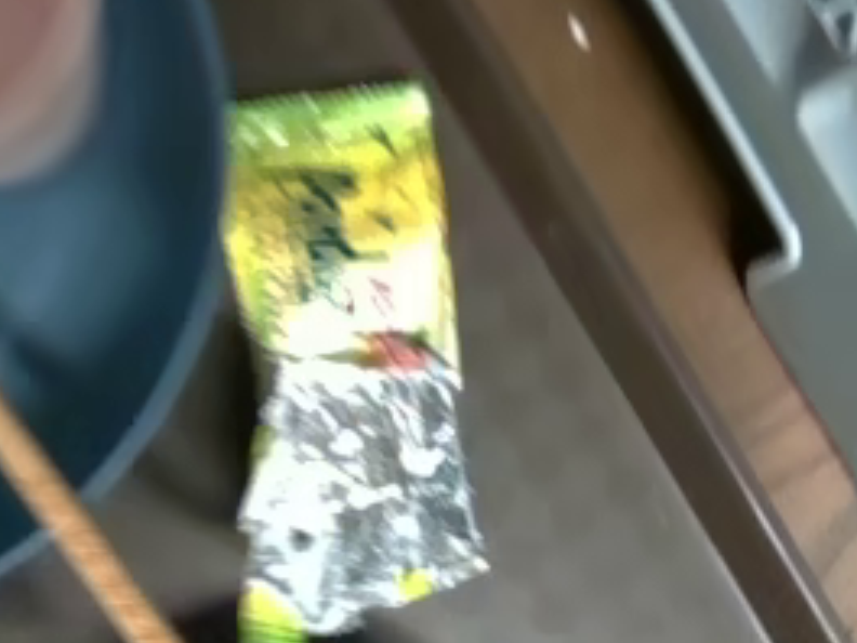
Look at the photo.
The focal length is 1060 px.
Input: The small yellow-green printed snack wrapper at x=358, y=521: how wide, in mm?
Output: ~49 mm
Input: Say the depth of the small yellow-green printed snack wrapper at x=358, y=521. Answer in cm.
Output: ~24.9 cm
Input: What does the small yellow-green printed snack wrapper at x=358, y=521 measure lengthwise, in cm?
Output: ~13.1 cm
